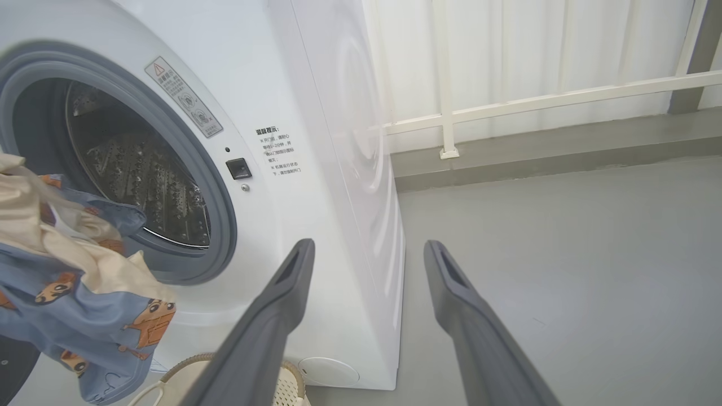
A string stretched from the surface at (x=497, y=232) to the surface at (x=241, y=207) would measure 675 millimeters.
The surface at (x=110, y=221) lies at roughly 306 millimeters from the camera.
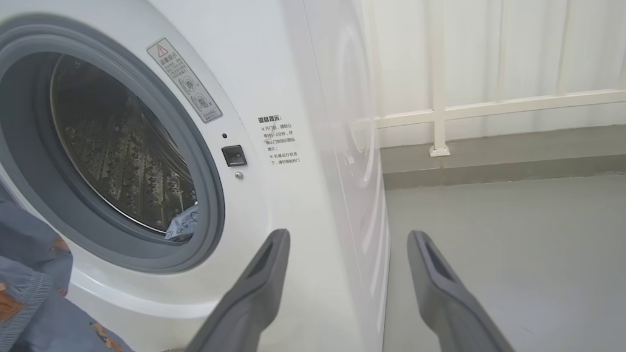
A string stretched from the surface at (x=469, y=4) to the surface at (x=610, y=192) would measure 653 millimeters.
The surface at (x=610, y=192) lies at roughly 723 millimeters from the camera.
